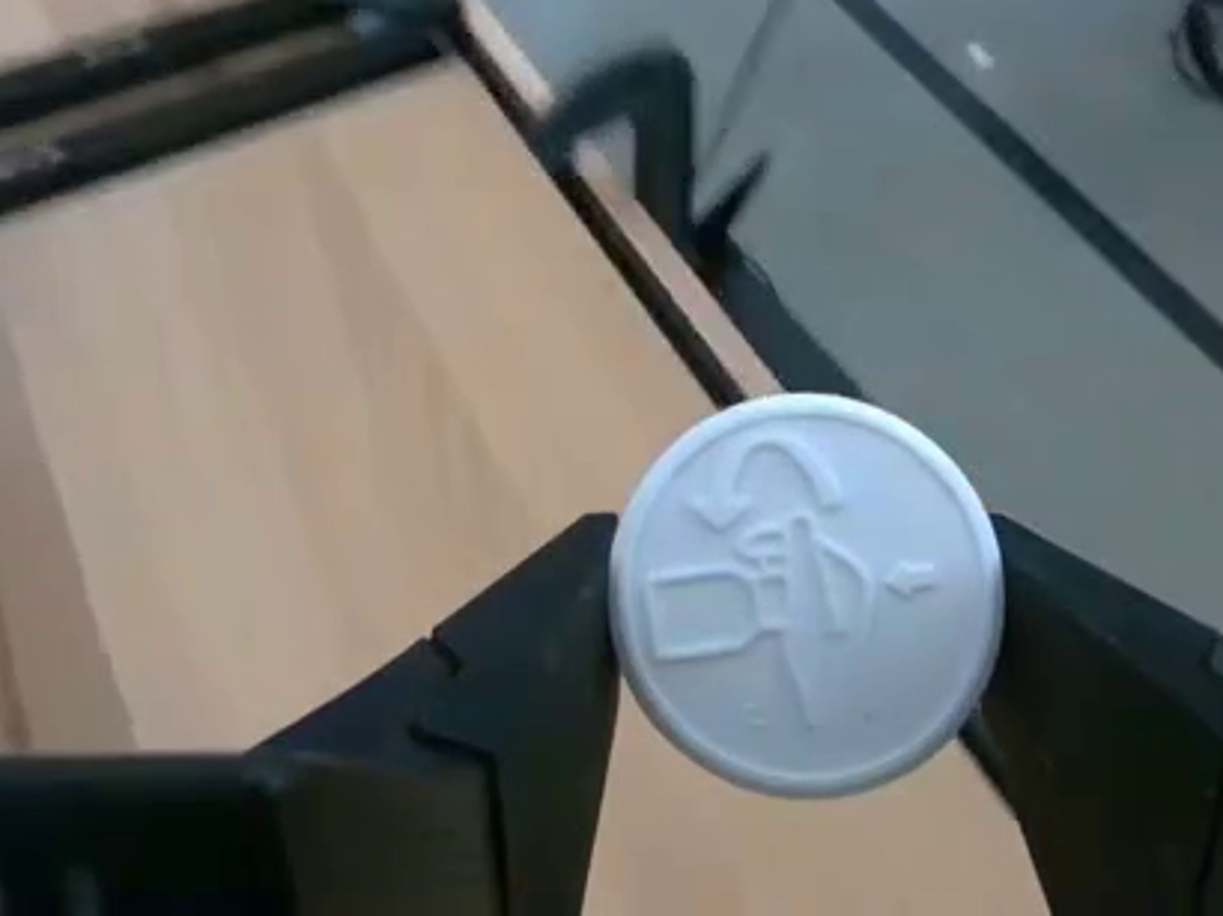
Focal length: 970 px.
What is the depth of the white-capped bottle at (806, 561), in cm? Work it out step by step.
True span ≈ 3.8 cm
Opposite edges: (806, 395), (806, 798)
Apparent span = 798 - 395 = 403 px
Depth = focal length · true span / apparent span = 970 · 3.8 / 403 = 9.1 cm
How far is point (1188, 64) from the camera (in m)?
1.83
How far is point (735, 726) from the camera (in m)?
0.09
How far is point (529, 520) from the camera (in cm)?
30.6
